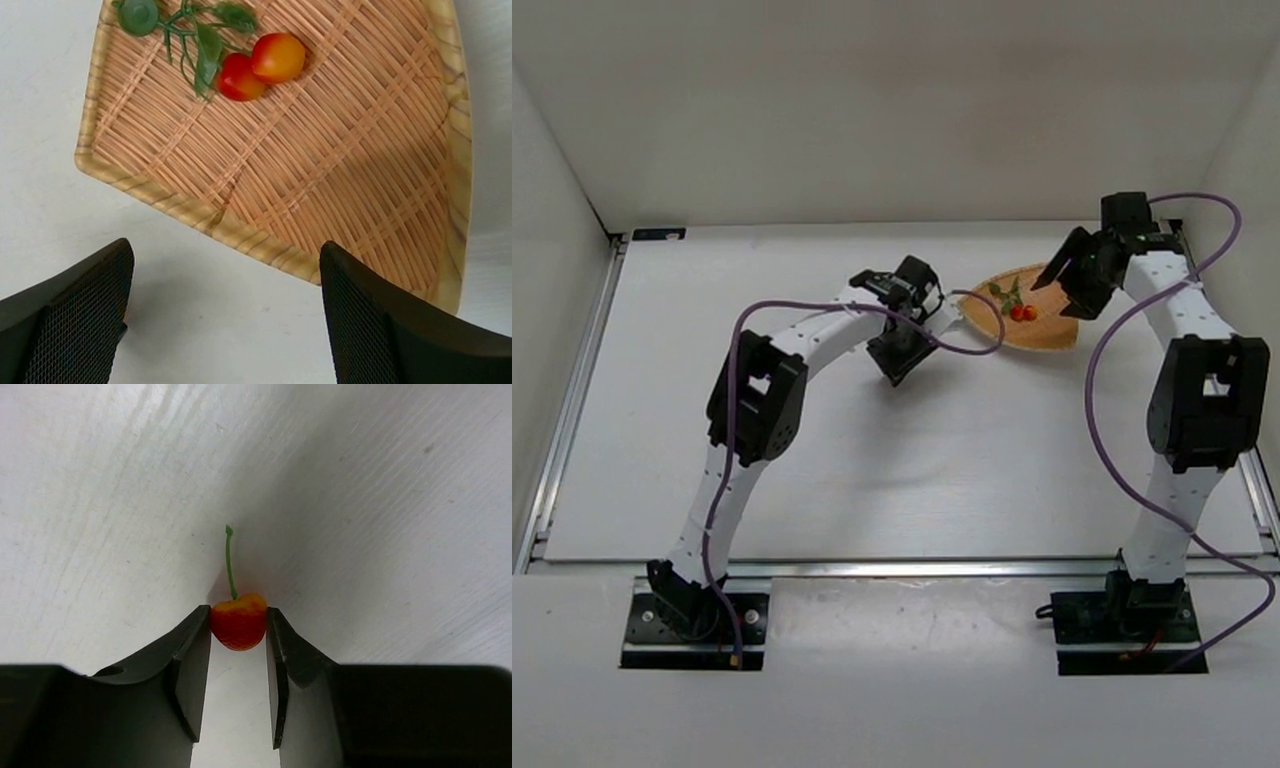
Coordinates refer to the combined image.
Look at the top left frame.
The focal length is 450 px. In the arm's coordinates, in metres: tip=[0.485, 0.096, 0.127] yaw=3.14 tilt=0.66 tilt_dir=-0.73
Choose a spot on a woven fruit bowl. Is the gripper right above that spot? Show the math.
Woven fruit bowl: pixel (359, 179)
Where the gripper would land: (330, 155)
Offset right in the image ≈ 0.018 m
Offset up in the image ≈ -0.007 m
Image right, in the arm's axes = (cos(yaw), sin(yaw)) = (cos(3.14), sin(3.14)) = (-1.000, 0.002)
Image up, in the arm's axes = (-sin(yaw), cos(yaw)) = (-0.002, -1.000)
Move = offset right × image right + offset up × image up = 0.018 × (-1.000, 0.002) + (-0.007) × (-0.002, -1.000) = (-0.018, 0.007) m
Goal = tip + move = (0.485, 0.096) + (-0.018, 0.007) = (0.467, 0.103) m
Length of the move = √((-0.018)² + 0.007²) = 0.019 m
Lined up (within 0.02 m)? 0.019 < 0.02, so yes
